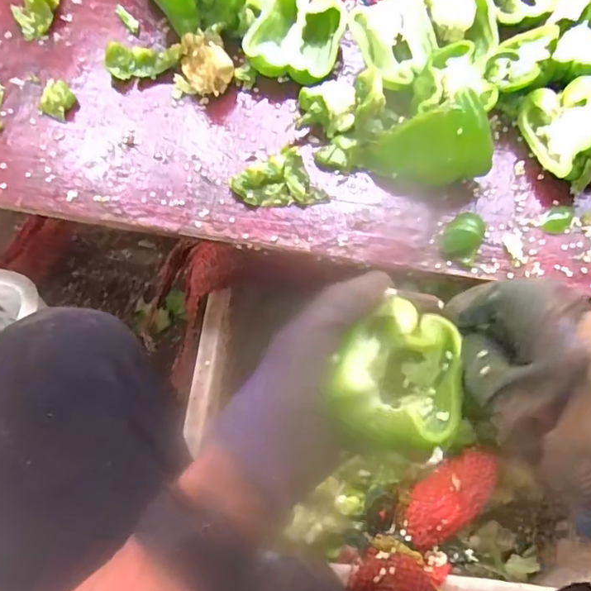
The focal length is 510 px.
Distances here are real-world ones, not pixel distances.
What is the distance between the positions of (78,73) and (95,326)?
1.101ft

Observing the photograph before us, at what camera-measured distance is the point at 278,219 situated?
0.428m

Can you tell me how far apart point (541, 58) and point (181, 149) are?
31.0 centimetres

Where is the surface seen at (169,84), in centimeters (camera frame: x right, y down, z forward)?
(-12.0, -19.9, 50.9)

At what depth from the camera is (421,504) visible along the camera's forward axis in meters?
0.379

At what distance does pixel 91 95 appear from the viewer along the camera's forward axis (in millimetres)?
504

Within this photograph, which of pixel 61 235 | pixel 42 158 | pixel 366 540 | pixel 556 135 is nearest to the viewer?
pixel 366 540

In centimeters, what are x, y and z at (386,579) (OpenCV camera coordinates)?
(6.3, 19.7, 33.8)

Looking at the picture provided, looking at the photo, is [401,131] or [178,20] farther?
[178,20]

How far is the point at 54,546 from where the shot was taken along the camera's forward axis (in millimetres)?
253

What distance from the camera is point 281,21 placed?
0.503 metres

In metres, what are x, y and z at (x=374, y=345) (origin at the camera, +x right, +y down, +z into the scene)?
(0.043, 0.027, 0.272)

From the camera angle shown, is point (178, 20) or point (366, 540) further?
point (178, 20)

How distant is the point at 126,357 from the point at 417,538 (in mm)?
252

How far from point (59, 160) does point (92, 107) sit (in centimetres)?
6.6

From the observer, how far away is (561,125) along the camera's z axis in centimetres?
42.0

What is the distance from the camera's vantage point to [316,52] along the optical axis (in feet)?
1.622

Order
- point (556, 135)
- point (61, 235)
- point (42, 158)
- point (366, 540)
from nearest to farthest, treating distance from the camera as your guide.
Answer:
point (366, 540) < point (556, 135) < point (42, 158) < point (61, 235)

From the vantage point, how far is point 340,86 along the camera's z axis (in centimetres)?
45.9

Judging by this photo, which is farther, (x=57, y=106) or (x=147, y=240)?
(x=147, y=240)

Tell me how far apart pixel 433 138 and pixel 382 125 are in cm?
5.8

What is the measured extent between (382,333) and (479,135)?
214 mm

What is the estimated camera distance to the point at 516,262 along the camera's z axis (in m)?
0.398
